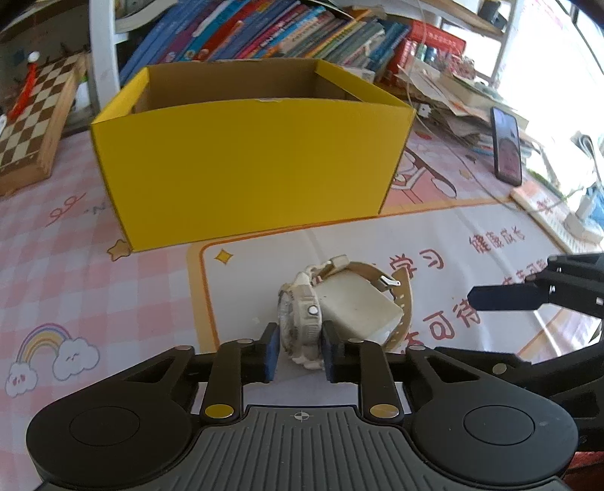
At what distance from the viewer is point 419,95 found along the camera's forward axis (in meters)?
0.47

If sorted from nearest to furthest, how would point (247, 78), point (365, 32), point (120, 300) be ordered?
point (120, 300), point (247, 78), point (365, 32)

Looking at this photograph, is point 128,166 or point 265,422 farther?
point 128,166

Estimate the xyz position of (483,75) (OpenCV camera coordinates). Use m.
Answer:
(0.524, -0.539, 0.560)

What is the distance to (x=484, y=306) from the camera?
0.16 meters

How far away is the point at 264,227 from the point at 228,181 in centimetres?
5.9

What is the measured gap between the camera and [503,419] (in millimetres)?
47

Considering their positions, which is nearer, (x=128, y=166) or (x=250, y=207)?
(x=128, y=166)

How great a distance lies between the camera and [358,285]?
0.18m

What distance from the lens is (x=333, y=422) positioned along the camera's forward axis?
0.06m

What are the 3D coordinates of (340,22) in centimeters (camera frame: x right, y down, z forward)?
(8.2, -51.8, 44.5)

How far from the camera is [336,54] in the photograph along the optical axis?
0.50 meters

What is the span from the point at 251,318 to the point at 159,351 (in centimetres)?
6.8

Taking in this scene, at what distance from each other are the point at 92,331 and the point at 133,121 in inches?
5.79

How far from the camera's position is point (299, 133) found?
179mm

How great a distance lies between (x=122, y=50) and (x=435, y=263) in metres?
0.65

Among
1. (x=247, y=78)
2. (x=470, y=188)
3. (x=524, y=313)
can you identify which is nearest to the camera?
(x=524, y=313)

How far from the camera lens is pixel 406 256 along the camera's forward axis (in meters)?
0.25

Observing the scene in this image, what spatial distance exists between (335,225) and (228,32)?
18.54 inches

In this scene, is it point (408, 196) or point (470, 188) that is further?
point (470, 188)

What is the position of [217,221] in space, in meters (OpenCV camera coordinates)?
(-0.068, -0.031, 0.217)

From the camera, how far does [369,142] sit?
0.667ft
